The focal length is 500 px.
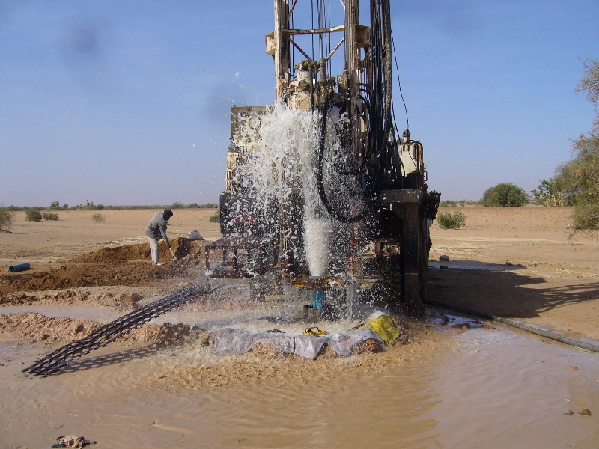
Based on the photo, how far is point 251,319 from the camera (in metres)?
7.03

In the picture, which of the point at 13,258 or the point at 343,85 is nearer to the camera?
the point at 343,85

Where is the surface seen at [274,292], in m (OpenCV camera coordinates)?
(-0.45, 1.20, 8.86)

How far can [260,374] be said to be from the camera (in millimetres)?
5059

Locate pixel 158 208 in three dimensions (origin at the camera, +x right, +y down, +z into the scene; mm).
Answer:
(-17358, -1980, 61312)

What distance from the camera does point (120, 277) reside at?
1125 centimetres

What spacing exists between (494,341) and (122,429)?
4.73 meters

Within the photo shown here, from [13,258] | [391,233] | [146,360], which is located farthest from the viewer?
[13,258]

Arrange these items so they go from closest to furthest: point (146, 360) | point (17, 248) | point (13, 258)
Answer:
point (146, 360) → point (13, 258) → point (17, 248)

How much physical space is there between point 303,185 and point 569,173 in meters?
8.86

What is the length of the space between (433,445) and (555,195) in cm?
4071

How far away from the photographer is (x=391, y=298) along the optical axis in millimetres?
8234

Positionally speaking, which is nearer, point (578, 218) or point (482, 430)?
point (482, 430)

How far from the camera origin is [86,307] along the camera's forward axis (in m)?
8.24

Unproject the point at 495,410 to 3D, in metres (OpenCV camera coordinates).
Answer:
(1.73, 1.65, 4.41)

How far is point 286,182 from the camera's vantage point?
632 cm

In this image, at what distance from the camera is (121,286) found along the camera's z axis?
10.2 meters

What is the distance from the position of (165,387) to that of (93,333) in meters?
1.47

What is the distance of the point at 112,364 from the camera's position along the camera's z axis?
544 centimetres

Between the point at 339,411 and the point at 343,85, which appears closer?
the point at 339,411

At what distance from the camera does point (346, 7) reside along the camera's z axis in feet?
23.5

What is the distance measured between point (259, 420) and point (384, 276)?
494 centimetres

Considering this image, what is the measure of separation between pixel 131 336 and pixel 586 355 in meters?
5.58
